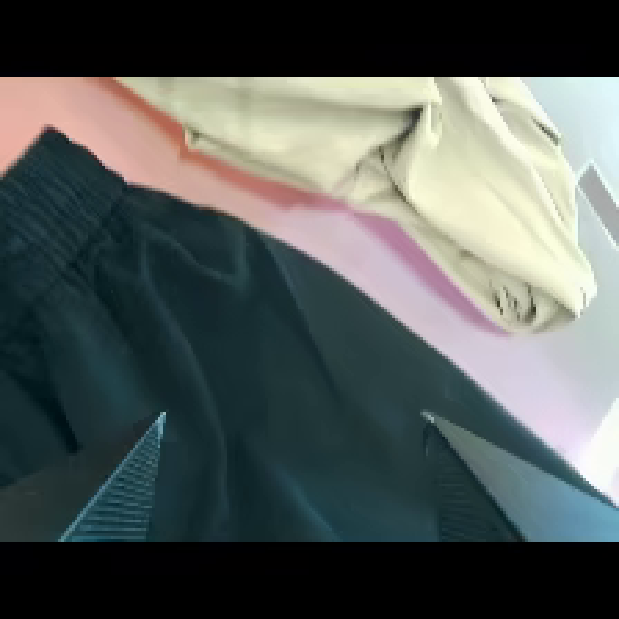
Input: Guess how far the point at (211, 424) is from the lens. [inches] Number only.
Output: 15.3
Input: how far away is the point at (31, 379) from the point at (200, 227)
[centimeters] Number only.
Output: 13.4
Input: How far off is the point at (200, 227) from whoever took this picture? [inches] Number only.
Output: 16.2
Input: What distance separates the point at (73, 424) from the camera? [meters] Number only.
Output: 0.360
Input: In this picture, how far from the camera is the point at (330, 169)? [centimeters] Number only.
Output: 41.0
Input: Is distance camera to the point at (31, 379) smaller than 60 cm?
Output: yes
